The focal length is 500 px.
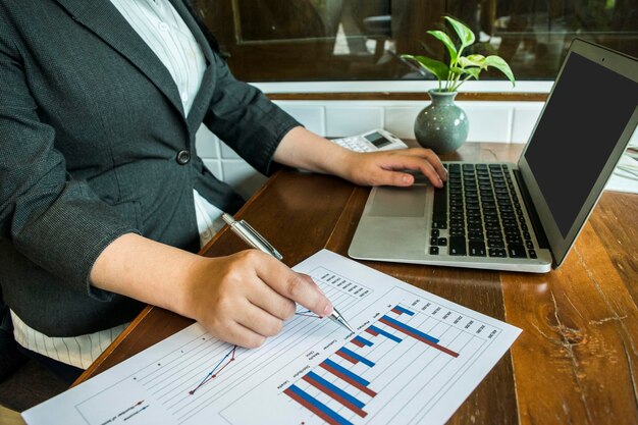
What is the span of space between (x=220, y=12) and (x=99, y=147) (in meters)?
0.71

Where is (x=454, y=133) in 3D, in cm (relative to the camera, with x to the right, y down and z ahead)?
(26, -15, 96)

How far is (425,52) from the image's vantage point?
1207 mm

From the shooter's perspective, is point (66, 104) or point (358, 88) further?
point (358, 88)

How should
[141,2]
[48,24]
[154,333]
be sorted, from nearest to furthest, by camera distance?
[154,333]
[48,24]
[141,2]

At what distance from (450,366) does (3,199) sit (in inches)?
20.0

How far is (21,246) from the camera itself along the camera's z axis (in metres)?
0.56

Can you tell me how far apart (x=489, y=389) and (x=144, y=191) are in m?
0.56

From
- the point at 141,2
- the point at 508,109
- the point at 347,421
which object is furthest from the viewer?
the point at 508,109

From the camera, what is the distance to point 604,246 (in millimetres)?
650

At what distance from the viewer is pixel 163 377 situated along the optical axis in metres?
0.46

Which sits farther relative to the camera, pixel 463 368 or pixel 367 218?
pixel 367 218

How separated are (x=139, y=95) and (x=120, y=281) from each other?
0.94ft

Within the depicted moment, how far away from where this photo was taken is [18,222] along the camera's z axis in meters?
0.56

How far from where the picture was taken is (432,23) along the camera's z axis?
117 centimetres

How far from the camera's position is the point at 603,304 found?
1.76ft

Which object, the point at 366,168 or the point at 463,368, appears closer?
the point at 463,368

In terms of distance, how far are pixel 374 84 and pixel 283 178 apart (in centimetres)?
44

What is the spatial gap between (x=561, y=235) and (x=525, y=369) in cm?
19

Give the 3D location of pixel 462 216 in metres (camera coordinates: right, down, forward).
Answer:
(0.20, 0.01, 0.69)

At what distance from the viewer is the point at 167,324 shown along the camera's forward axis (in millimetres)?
537

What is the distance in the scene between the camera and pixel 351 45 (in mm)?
1239

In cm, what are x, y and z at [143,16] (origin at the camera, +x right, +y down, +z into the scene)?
(-27, -30, 77)
